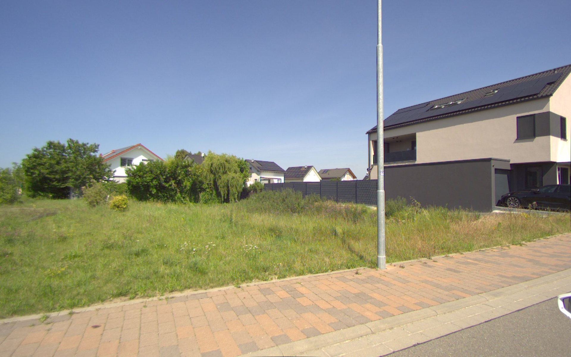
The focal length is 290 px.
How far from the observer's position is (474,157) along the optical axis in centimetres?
1788

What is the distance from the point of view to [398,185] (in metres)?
22.5

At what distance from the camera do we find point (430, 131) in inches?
904

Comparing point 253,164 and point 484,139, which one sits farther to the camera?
point 253,164

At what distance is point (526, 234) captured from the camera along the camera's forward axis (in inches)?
318

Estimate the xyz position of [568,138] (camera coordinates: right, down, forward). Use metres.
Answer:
(18.53, -2.68, 19.33)

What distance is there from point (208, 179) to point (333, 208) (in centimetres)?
2278

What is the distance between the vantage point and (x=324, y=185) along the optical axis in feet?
98.4

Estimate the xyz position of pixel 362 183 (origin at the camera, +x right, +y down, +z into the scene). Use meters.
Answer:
(6.55, 0.23, 25.57)

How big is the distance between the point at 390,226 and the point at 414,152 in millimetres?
18196

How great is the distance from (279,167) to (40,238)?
7145cm

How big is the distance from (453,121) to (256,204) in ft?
62.4

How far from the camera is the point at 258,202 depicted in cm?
3040

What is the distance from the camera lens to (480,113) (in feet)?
65.4

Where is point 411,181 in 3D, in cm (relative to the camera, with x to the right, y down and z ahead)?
(905, 7, 2147)

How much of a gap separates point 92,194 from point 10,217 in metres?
6.22

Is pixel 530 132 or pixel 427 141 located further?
pixel 427 141

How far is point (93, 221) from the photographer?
9.72 m

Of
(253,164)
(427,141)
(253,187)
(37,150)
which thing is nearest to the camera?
(427,141)

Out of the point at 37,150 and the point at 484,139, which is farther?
the point at 37,150

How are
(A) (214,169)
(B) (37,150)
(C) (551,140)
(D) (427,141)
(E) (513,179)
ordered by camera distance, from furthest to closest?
1. (A) (214,169)
2. (B) (37,150)
3. (D) (427,141)
4. (E) (513,179)
5. (C) (551,140)

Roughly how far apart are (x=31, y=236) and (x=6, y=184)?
67.2 ft

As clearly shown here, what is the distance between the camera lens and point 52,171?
30.4 metres
